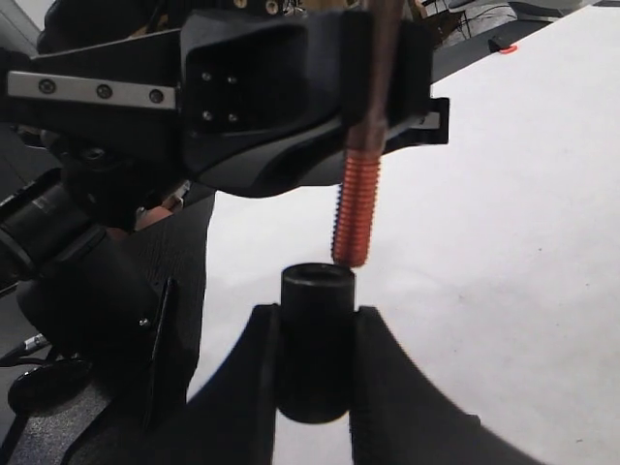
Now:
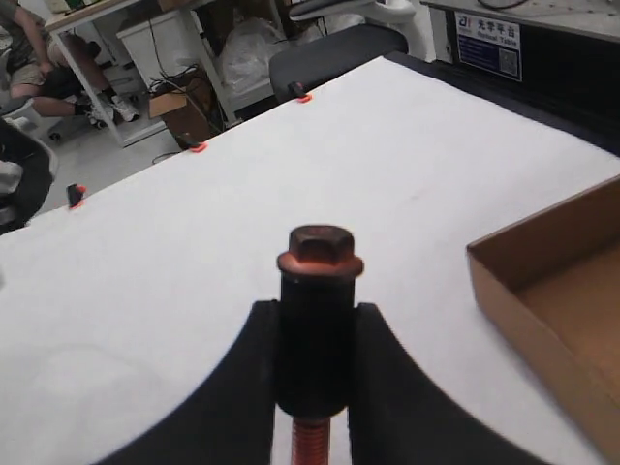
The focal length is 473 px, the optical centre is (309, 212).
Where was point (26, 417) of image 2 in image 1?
hidden
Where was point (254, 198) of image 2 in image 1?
[494, 120]
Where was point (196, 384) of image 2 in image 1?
[497, 248]
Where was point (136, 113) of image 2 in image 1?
hidden
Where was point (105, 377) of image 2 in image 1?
[391, 251]
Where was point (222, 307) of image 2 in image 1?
[498, 196]
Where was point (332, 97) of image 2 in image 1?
[553, 38]
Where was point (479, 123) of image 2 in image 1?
out of view
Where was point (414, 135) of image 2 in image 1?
out of view
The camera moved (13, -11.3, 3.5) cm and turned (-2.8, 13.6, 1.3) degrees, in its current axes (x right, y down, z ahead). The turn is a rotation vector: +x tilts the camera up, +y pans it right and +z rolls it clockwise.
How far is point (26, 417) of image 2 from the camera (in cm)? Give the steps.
In image 1: hidden, so can't triangulate
Estimated depth ≈ 35.7 cm
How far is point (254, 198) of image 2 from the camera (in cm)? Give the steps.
In image 1: (494, 120)
Lens distortion: small
Without the rotation = (494, 120) rotated by (2.8, -13.6, -1.3) degrees = (372, 99)
Parallax in x = 372 − 254 = 118 px
Pixels from centre = 372 − 309 = 63 px
Depth = (focal length × move right − pixels from centre × move ahead) ÷ parallax = (473 × 13 − 63 × 3.5) ÷ 118 = (6149 − 220.5) ÷ 118 = 5928.5 ÷ 118 = 50.2 cm
